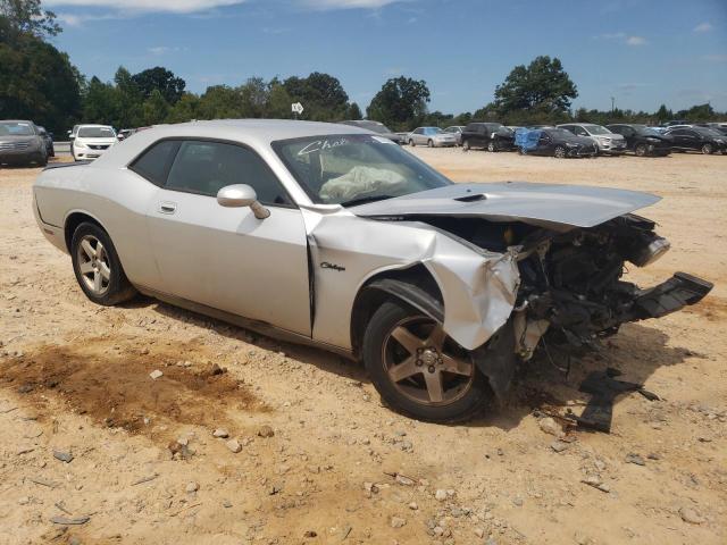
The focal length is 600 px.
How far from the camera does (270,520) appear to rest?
2652 mm

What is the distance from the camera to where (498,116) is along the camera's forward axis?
71.2m

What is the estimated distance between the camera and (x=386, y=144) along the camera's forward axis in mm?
4746

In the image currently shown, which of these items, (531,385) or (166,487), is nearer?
(166,487)

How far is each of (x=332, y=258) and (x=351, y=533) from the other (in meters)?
1.54

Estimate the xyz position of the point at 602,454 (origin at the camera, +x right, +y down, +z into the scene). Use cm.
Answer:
(124, 95, 314)

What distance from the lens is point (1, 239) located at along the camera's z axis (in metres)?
8.29

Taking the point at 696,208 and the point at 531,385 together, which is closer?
the point at 531,385

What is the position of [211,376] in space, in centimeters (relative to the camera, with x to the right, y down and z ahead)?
(-102, 70, 405)

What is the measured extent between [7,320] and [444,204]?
12.7 ft

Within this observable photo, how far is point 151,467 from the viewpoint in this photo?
3035 mm

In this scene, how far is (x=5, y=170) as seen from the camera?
19.5 m

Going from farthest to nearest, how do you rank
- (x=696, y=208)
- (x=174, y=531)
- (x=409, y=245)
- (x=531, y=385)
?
(x=696, y=208)
(x=531, y=385)
(x=409, y=245)
(x=174, y=531)

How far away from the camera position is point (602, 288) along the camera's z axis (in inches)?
152

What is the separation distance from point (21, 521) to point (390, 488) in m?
1.64

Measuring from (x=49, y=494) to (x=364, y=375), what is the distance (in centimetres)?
194

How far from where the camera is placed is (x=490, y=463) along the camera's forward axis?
3061mm

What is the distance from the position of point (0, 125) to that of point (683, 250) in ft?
70.2

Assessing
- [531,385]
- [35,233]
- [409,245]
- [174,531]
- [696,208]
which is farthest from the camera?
[696,208]

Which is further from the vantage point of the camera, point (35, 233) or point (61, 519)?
point (35, 233)

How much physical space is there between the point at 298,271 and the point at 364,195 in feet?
2.28

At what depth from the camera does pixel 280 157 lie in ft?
13.1

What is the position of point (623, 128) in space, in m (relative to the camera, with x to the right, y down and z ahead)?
(12.48, -6.91, 29.08)
